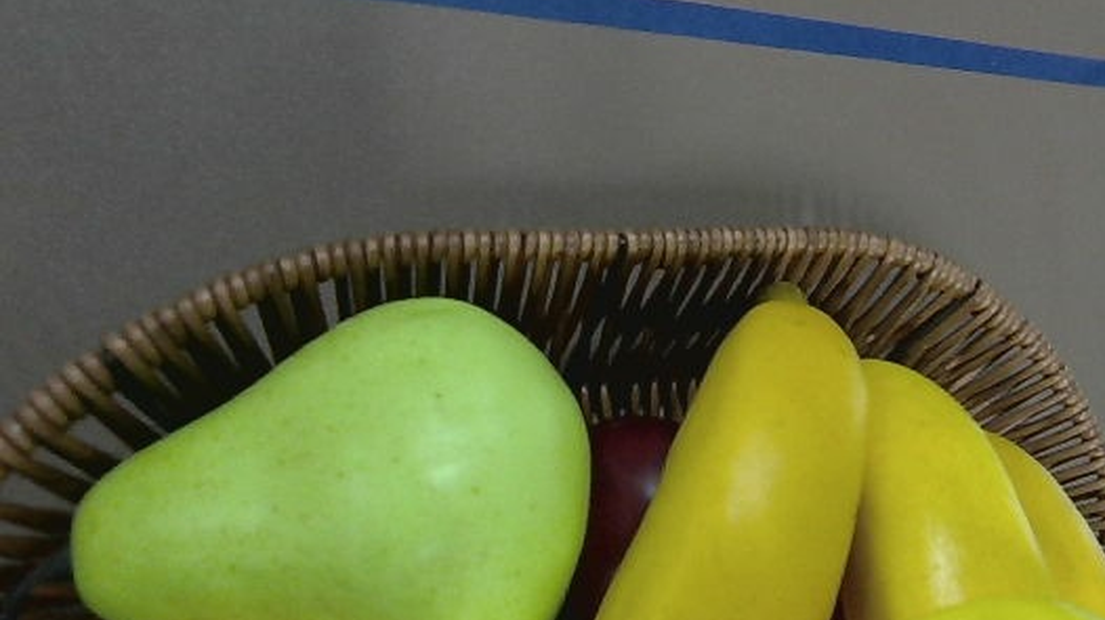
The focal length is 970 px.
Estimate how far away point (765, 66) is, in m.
0.284
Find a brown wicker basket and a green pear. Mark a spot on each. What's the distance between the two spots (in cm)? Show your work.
Brown wicker basket: pixel (627, 312), depth ≈ 23.4 cm
Green pear: pixel (366, 522), depth ≈ 16.1 cm
Offset in the image plane ≈ 5.6 cm
Depth offset = 23.4 − 16.1 = 7.3 cm
Straight-line distance = √(offset in the image plane² + depth offset²) = √(5.6² + 7.3²) = 9.2 cm
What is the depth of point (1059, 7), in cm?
34.0
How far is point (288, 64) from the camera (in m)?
0.224
